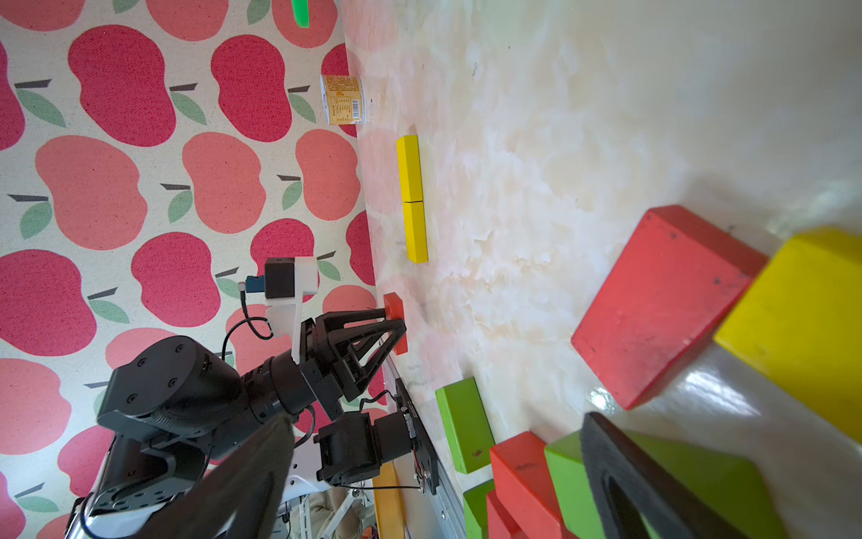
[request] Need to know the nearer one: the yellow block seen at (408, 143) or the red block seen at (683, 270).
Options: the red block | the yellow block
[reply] the red block
